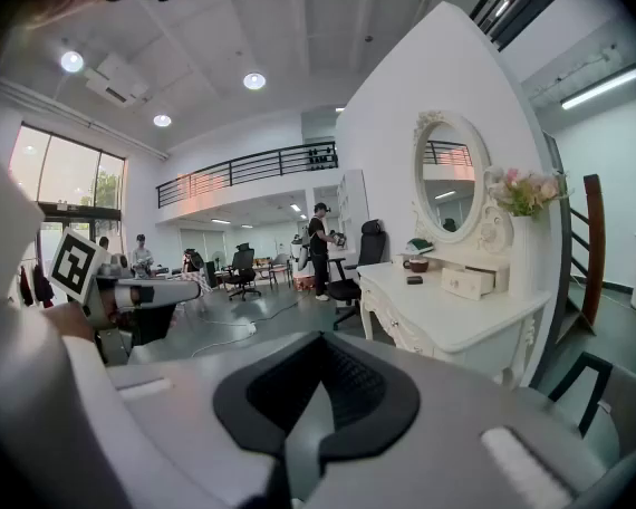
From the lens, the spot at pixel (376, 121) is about 49.6 inches away.
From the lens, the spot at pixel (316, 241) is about 95.6 inches away.
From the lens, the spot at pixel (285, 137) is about 144.8 inches away.
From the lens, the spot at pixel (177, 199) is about 152.6 inches away.
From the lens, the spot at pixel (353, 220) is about 84.1 inches away.
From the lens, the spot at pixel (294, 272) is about 132.3 inches away.
